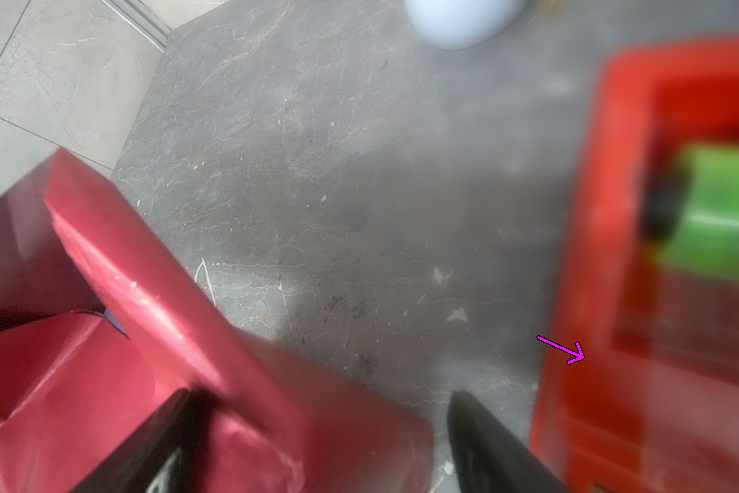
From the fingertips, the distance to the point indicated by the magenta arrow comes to 9.3 cm.
